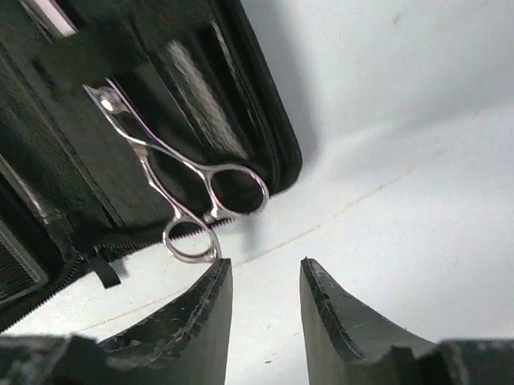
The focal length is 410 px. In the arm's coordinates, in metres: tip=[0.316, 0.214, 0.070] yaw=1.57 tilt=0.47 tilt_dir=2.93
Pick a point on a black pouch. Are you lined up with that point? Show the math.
Black pouch: pixel (12, 200)
Spot straight below the gripper: (256, 216)
Offset right in the picture ≈ -0.107 m
Offset up in the picture ≈ 0.011 m
Picture right, in the arm's axes = (cos(yaw), sin(yaw)) = (cos(1.57), sin(1.57)) = (0.001, 1.000)
Picture up, in the arm's axes = (-sin(yaw), cos(yaw)) = (-1.000, 0.001)
Move = offset right × picture right + offset up × picture up = -0.107 × (0.001, 1.000) + 0.011 × (-1.000, 0.001) = (-0.011, -0.107) m
New position = tip + move = (0.316, 0.214) + (-0.011, -0.107) = (0.305, 0.107) m
Length of the move = √((-0.011)² + (-0.107)²) = 0.108 m
Lined up (within 0.02 m)? 0.108 ≥ 0.02, so no
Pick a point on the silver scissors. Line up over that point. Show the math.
Silver scissors: pixel (109, 98)
Spot straight below the gripper: (256, 216)
Offset right in the picture ≈ -0.058 m
Offset up in the picture ≈ 0.054 m
Picture right, in the arm's axes = (cos(yaw), sin(yaw)) = (cos(1.57), sin(1.57)) = (0.001, 1.000)
Picture up, in the arm's axes = (-sin(yaw), cos(yaw)) = (-1.000, 0.001)
Move = offset right × picture right + offset up × picture up = -0.058 × (0.001, 1.000) + 0.054 × (-1.000, 0.001) = (-0.054, -0.058) m
New position = tip + move = (0.316, 0.214) + (-0.054, -0.058) = (0.262, 0.156) m
Length of the move = √((-0.054)² + (-0.058)²) = 0.079 m
Lined up before the move (within 0.02 m)? 0.079 ≥ 0.02, so no
